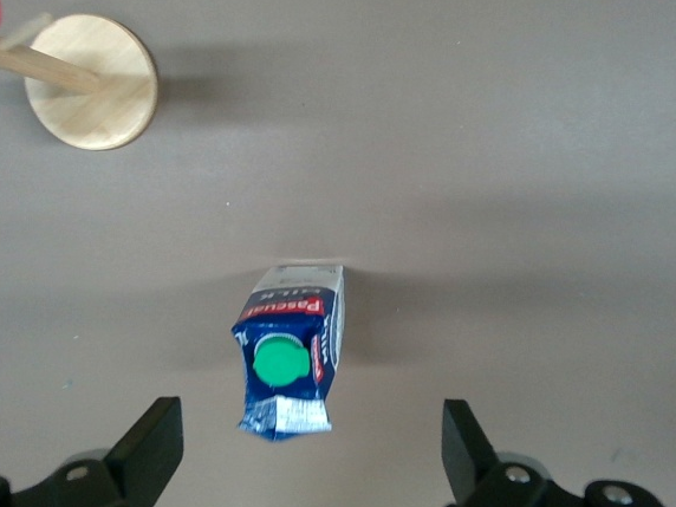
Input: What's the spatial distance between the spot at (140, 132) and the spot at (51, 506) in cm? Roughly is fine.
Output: 42 cm
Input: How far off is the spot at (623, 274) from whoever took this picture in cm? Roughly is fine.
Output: 48 cm
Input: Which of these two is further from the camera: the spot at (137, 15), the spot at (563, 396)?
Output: The spot at (563, 396)
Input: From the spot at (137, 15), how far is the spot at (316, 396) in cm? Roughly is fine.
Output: 39 cm
